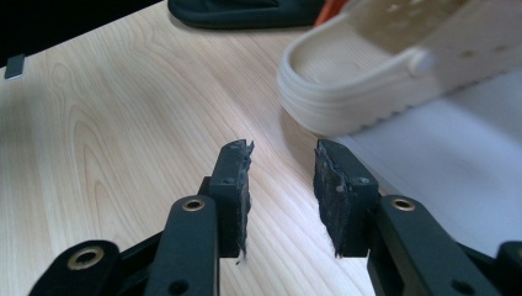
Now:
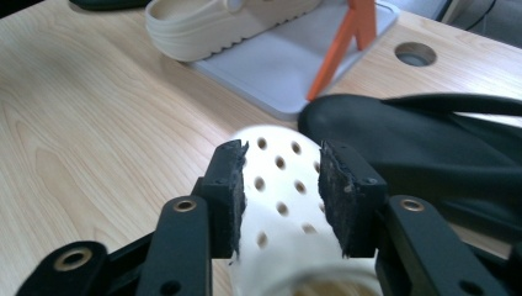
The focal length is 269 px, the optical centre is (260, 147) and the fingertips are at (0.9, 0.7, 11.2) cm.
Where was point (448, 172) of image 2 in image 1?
out of view
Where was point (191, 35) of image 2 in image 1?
[344, 105]
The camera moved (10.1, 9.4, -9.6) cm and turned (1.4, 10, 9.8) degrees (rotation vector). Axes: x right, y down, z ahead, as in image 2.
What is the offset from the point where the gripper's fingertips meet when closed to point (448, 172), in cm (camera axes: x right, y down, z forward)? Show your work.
Match in image 1: out of view, so can't triangulate
Estimated depth ≈ 18.7 cm
Right of the camera ≈ 13.3 cm
Down from the camera ≈ 1.7 cm
From the fingertips = (right, down, depth) - fingertips = (13.3, 1.7, 18.7) - (0.9, 0.7, 11.2) = (12.4, 1.0, 7.5) cm
Between the fingers? no
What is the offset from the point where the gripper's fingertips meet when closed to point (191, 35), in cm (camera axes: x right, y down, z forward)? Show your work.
Match in image 1: (344, 105)
Lens distortion: small
Corrected for the turn = (344, 105) rotated by (-1.4, -10, -9.8) degrees = (287, 104)
Parallax in x = 287 - 191 = 96 px
Pixels from centre = 287 - 260 = 27 px
Depth = (focal length * move right - pixels from centre * move ahead) / parallax = (269 * 10.1 - 27 * (-9.6)) / 96 = (2716.9 - (-259.2)) / 96 = 2976.1 / 96 = 31.0 cm
Right of the camera ≈ -8.0 cm
Down from the camera ≈ -13.1 cm
From the fingertips = (right, down, depth) - fingertips = (-8.0, -13.1, 31.0) - (0.9, 0.7, 11.2) = (-8.9, -13.8, 19.8) cm
Between the fingers? no
